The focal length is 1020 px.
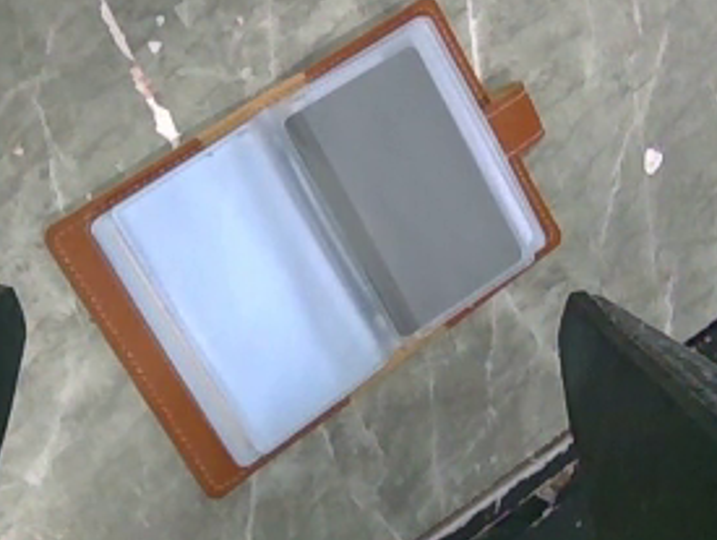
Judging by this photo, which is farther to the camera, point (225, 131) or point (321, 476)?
point (321, 476)

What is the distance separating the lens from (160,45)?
0.321 meters

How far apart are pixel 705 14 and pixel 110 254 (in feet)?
0.855

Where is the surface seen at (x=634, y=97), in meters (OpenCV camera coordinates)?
(0.109, -0.068, 0.402)

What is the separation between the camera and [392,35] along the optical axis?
341mm

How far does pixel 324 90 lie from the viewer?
0.334 meters

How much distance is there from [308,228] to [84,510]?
113mm

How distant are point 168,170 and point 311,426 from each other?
0.099 metres

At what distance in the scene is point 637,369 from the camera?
123 mm

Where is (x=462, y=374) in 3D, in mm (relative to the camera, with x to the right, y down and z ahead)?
(38, 37, 376)

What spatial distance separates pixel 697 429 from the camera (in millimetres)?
107

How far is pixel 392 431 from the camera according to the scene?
366 mm

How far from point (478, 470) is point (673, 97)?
6.58 inches

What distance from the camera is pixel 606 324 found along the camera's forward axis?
0.136m

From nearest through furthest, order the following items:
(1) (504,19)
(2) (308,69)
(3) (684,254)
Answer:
(2) (308,69) → (1) (504,19) → (3) (684,254)

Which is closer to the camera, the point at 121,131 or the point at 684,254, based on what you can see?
the point at 121,131

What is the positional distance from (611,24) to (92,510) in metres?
0.259

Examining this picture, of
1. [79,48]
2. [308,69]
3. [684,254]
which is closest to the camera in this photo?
[79,48]

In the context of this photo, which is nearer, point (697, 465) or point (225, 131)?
point (697, 465)

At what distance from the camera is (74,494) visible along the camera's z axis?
1.049ft

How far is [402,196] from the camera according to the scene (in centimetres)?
34.6

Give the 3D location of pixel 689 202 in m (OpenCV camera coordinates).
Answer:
(0.134, -0.028, 0.416)

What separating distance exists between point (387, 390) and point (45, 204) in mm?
134
